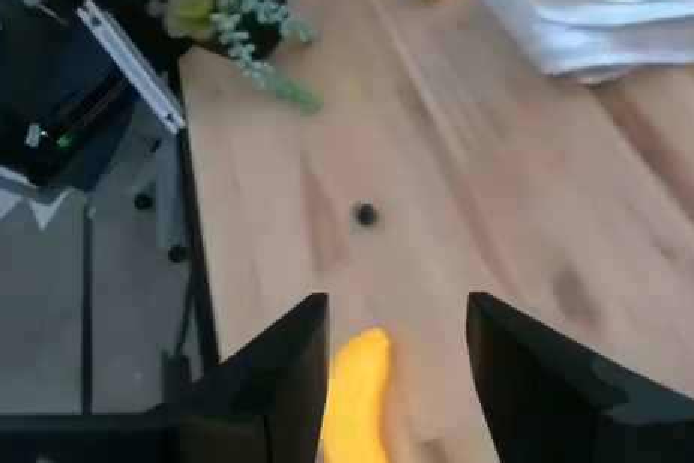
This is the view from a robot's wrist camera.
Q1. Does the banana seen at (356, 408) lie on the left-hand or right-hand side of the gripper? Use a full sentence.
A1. Relative to the gripper, the banana seen at (356, 408) is on the left.

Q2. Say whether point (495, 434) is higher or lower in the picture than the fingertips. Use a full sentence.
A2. In the picture, point (495, 434) appears lower than the fingertips.

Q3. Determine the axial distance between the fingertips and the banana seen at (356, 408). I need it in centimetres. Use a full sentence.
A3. Along the tool axis, the banana seen at (356, 408) sits beyond the tool tip by 12.5 cm.

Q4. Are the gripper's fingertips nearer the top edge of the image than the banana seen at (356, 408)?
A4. Yes.

